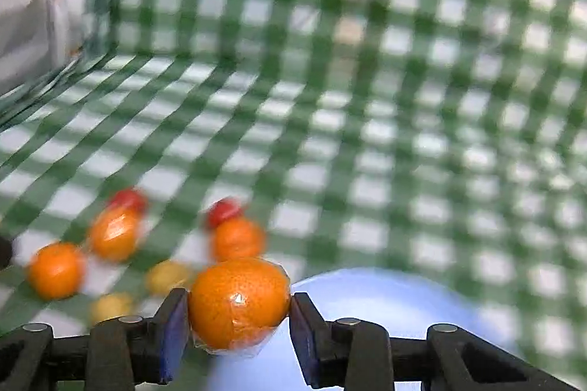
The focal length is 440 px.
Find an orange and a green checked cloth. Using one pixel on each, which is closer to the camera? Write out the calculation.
Orange: pixel (239, 298), depth ~ 13.2 cm
Green checked cloth: pixel (426, 43), depth ~ 49.2 cm
Comparison: 13.2 < 49.2
Closer: orange
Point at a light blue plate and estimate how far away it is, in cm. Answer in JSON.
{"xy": [259, 388], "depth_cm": 23.9}
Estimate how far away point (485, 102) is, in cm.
50.3
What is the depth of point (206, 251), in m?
0.34
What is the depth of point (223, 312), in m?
0.13
